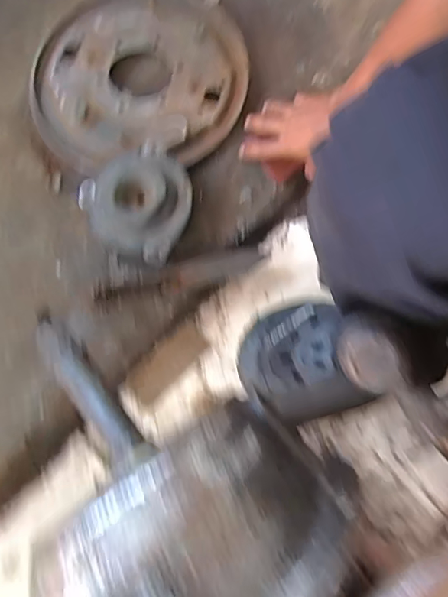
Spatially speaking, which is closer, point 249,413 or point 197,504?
point 197,504

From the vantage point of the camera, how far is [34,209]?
64.8cm

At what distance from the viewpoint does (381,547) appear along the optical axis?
0.570 metres

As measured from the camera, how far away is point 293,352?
0.562 meters

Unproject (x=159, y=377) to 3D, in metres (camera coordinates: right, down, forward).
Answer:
(-0.079, 0.096, 0.623)

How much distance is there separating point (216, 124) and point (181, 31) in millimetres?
148

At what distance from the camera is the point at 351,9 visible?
652 millimetres

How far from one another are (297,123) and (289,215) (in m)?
0.126

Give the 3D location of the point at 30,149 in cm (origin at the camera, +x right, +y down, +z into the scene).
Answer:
(-26.3, -20.7, 65.0)

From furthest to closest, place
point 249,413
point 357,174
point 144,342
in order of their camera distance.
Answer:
point 144,342
point 249,413
point 357,174

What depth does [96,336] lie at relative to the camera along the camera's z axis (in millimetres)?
596

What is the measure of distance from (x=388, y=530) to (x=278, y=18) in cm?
70.4

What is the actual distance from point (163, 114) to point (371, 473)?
1.788ft

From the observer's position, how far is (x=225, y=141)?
2.106 ft

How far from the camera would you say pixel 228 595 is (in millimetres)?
231

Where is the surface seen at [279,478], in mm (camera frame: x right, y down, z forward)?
(31, 95, 266)

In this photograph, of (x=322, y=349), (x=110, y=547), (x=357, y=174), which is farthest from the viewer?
(x=322, y=349)

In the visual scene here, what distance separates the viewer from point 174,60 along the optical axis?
0.636m

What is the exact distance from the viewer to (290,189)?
0.623 meters

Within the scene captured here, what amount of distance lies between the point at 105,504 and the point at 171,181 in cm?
41.6

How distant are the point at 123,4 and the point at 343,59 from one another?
12.80 inches

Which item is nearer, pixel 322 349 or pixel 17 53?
pixel 322 349

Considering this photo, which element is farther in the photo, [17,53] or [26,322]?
[17,53]
